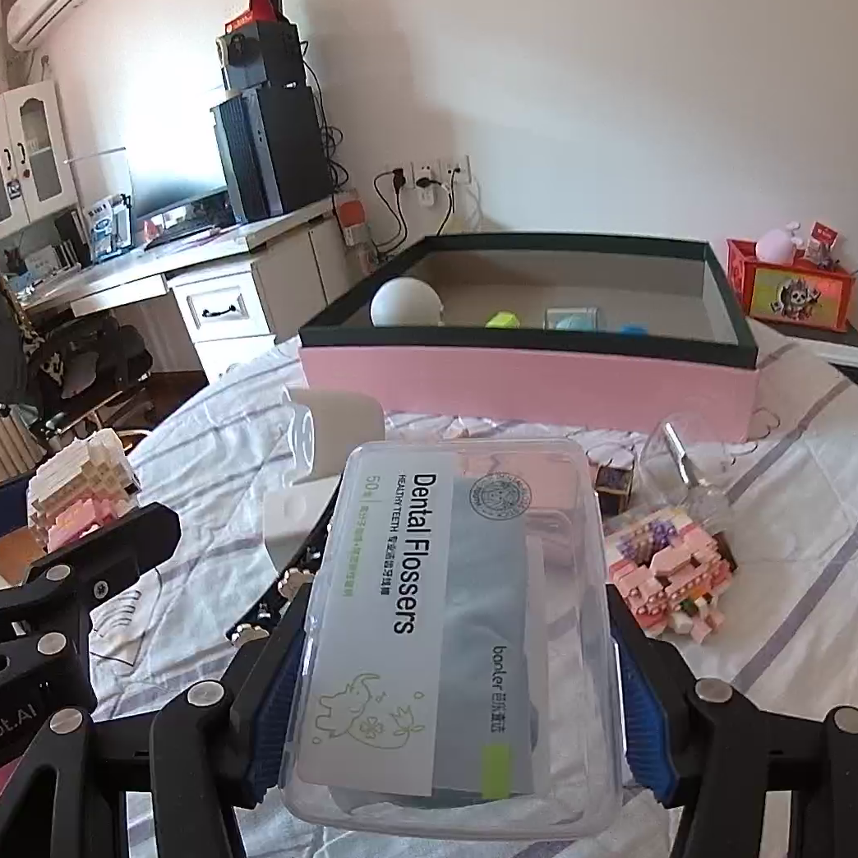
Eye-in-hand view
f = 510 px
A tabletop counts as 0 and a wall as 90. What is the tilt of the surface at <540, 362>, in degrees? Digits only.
87
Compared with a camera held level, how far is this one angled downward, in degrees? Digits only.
34
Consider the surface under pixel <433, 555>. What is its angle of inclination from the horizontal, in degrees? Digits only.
13
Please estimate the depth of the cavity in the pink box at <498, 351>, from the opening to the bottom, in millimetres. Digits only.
52
